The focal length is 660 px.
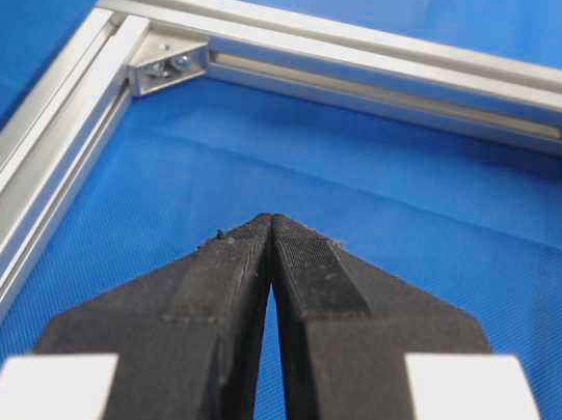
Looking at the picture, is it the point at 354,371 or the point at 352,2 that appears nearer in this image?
the point at 354,371

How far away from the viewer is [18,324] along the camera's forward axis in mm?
240

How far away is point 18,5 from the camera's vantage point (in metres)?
0.359

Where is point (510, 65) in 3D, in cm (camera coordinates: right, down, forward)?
(11.0, -6.9, 31.8)

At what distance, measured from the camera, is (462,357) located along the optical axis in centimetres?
7.1

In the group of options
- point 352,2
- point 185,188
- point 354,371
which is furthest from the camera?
point 352,2

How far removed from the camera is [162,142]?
0.304 m

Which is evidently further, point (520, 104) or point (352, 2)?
point (352, 2)

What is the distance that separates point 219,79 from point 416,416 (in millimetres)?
286

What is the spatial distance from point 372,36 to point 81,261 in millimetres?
175

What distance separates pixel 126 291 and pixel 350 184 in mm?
215

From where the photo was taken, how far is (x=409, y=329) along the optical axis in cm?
7.6

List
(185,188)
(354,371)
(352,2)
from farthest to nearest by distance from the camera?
(352,2), (185,188), (354,371)

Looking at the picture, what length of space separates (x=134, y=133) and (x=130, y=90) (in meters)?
0.024

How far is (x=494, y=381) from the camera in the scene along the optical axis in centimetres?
6.8

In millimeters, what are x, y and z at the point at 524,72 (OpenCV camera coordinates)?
(115, -65, 315)

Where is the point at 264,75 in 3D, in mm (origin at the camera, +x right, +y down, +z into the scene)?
(-8, -66, 325)

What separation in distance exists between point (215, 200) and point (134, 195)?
0.114ft

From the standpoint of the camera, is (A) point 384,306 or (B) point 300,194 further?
(B) point 300,194

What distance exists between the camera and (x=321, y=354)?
0.236 ft

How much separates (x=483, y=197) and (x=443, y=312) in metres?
0.232

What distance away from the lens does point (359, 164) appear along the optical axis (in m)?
0.306

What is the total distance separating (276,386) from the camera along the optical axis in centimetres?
23.1
